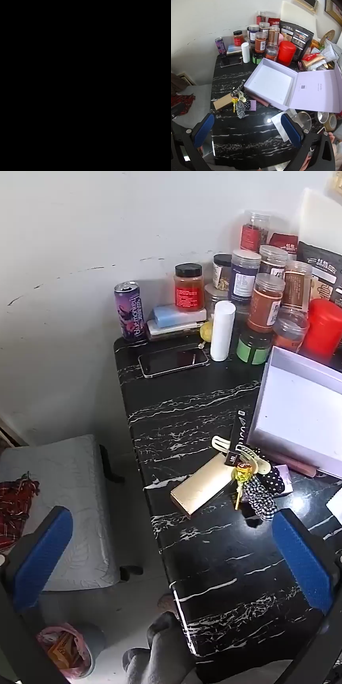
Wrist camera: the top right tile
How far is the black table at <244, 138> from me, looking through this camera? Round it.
12 inches
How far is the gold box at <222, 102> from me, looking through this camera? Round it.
13 inches
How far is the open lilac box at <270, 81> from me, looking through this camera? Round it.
17 inches
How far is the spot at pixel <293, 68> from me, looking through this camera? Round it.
20 inches
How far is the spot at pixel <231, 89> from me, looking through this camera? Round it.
16 inches
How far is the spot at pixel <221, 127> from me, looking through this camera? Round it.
12 inches
